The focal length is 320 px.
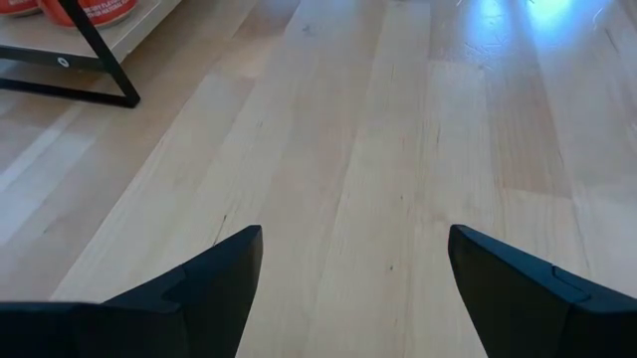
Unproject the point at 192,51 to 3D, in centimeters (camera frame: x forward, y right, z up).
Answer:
(30.1, -12.1, 12.4)

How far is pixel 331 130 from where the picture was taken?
238 mm

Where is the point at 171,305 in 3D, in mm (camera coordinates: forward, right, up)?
(57, -27, -22)

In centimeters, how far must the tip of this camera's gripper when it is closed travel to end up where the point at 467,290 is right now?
3.8

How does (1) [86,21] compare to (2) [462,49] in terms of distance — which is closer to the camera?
(1) [86,21]

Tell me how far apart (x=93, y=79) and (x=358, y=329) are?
295mm

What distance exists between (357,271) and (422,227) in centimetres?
4.8

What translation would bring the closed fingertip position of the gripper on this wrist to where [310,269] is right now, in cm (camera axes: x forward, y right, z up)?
(6.8, -1.6, -2.9)

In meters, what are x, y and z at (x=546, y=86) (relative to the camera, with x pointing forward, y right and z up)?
(0.261, 0.185, 0.079)

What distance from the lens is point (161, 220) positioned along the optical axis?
0.650 feet

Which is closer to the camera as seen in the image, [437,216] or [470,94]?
[437,216]

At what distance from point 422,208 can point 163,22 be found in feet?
1.05

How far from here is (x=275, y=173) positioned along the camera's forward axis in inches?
8.52

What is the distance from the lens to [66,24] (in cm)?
23.1

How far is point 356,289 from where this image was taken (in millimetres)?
171

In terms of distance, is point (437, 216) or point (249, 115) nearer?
point (437, 216)

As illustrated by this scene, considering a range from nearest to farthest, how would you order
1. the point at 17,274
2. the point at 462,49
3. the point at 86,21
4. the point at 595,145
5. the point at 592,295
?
the point at 592,295, the point at 17,274, the point at 86,21, the point at 595,145, the point at 462,49

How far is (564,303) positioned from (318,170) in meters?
0.17

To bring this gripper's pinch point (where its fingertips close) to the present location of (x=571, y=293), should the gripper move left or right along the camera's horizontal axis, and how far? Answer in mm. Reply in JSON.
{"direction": "right", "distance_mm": 38}

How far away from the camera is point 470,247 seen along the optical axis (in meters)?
0.09

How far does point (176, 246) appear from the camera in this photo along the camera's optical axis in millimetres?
188

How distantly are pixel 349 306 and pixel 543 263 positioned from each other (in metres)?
0.11

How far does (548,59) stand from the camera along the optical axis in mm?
282

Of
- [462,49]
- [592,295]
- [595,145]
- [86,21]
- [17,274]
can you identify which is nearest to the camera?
[592,295]

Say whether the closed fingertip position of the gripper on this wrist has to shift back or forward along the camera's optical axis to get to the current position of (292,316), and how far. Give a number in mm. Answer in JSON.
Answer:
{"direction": "forward", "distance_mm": 54}

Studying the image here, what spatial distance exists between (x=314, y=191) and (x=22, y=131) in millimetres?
232

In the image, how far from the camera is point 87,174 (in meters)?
0.22
